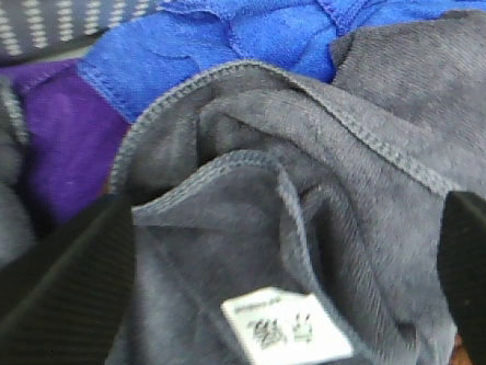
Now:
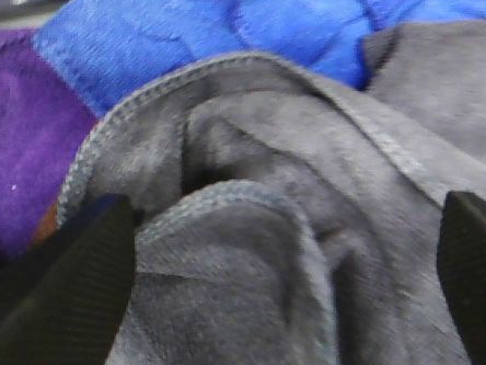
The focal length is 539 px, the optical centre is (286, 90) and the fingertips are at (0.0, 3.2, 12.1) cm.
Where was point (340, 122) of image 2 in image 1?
[312, 106]
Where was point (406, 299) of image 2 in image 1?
[369, 231]
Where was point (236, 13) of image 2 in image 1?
[231, 33]
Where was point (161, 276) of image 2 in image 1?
[188, 229]
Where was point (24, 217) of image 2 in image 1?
[80, 205]
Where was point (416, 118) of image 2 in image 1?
[369, 99]
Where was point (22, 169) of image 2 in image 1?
[75, 168]
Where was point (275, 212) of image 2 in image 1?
[266, 169]
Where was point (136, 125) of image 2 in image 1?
[160, 124]
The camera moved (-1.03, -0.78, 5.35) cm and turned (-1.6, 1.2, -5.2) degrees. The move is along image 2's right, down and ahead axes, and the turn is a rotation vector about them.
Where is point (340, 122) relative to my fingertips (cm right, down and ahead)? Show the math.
Match in image 1: (312, 106)
Lens distortion: small
With the camera's turn undone = (312, 106) rotated by (1.6, -1.2, 5.2) degrees = (300, 93)
Disparity in x = 300 − 340 = -40 px
Pixels from centre = 300 − 286 = 14 px
Depth = (focal length × move right − pixels from centre × move ahead) / disparity = (539 × (-1.03) − 14 × 5.35) / (-40) = (-555.17 − 74.9) / (-40) = -630.07 / (-40) = 15.8 cm
Right of the camera = (x − centre x) × depth / focal length = (340 − 286) × 15.8 / 539 = 1.6 cm
Down from the camera = (y − centre y) × depth / focal length = (122 − 90) × 15.8 / 539 = 0.9 cm
Offset = (right, down, depth) − fingertips = (1.6, 0.9, 15.8) − (0.0, 3.2, 12.1) = (1.6, -2.3, 3.7) cm
Would the fingertips close on that exact spot? no
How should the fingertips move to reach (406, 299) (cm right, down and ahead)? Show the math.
Match in image 1: (369, 231)
Lens distortion: small
With the camera's turn undone = (369, 231) rotated by (1.6, -1.2, 5.2) degrees = (345, 221)
Disparity in y = 221 − 299 = -78 px
Pixels from centre = 221 − 90 = 131 px
Depth = (focal length × move down − pixels from centre × move ahead) / disparity = (539 × (-0.78) − 131 × 5.35) / (-78) = (-420.42 − 700.85) / (-78) = -1121.27 / (-78) = 14.4 cm
Right of the camera = (x − centre x) × depth / focal length = (406 − 286) × 14.4 / 539 = 3.2 cm
Down from the camera = (y − centre y) × depth / focal length = (299 − 90) × 14.4 / 539 = 5.6 cm
Offset = (right, down, depth) − fingertips = (3.2, 5.6, 14.4) − (0.0, 3.2, 12.1) = (3.2, 2.4, 2.3) cm
Would the fingertips close on that exact spot? no
